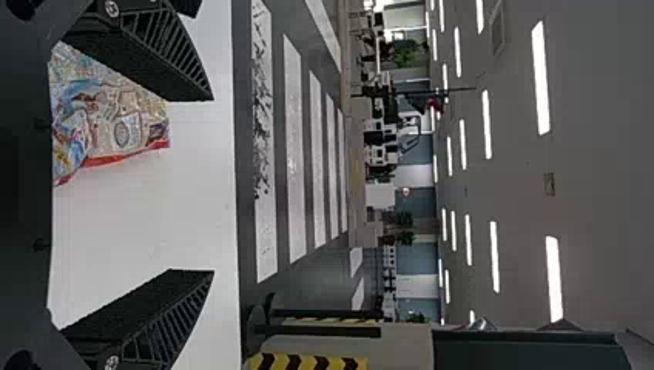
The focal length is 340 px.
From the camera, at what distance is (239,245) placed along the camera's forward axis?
221.9 cm

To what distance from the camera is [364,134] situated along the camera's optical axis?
9438mm

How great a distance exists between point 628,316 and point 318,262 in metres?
2.94

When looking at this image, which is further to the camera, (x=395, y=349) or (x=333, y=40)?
(x=333, y=40)

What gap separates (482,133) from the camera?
658.4 centimetres

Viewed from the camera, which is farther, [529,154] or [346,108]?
[346,108]

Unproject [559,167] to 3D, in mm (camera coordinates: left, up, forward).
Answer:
(-2374, 171, 3479)

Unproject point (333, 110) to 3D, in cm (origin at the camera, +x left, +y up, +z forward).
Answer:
(-2.8, 124.2, 567.1)

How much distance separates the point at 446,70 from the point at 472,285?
640.0cm

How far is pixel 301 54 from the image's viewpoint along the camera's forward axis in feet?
12.76

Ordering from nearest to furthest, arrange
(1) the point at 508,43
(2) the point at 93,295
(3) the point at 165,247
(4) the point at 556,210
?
(2) the point at 93,295, (3) the point at 165,247, (4) the point at 556,210, (1) the point at 508,43

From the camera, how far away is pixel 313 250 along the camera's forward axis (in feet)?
13.17

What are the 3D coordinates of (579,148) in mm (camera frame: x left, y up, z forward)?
(-2274, 321, 3058)

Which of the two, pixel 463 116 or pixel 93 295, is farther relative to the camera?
pixel 463 116

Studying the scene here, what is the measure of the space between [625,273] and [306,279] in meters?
2.78

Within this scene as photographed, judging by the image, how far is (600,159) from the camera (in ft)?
9.01

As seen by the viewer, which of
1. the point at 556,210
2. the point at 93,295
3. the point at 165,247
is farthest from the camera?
the point at 556,210

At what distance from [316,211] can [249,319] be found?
2.14m

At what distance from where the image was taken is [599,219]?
9.163 feet

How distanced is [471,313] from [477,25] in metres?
6.55

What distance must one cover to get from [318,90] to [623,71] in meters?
3.23

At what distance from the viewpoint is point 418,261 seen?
44.699ft

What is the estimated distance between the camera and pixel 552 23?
11.403ft
